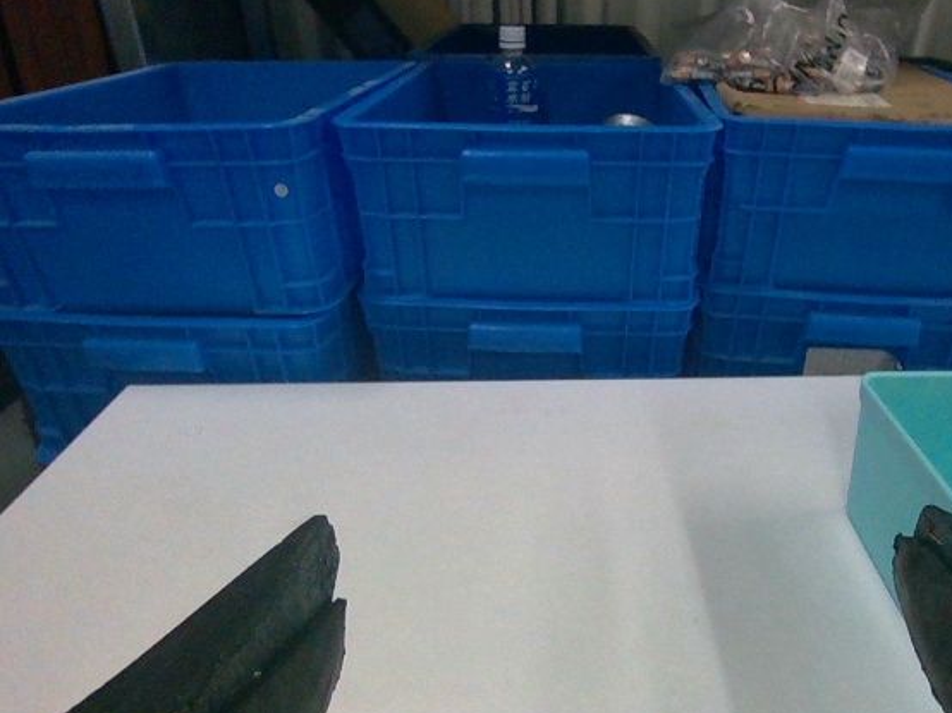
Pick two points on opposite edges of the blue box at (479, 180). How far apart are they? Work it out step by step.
Physical size ≈ 29.0 cm
Opposite edges: (354, 180), (701, 180)
Apparent size = 701 − 354 = 347 px
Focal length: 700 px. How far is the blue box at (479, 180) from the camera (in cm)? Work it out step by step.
Depth = focal length × physical size / apparent size = 700 × 29.0 / 347 = 58.5 cm
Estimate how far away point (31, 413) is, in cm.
67.7
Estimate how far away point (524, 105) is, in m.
0.854
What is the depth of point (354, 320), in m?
0.663
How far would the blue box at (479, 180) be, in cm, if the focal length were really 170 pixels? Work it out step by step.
Depth = focal length × physical size / apparent size = 170 × 29.0 / 347 = 14.2 cm
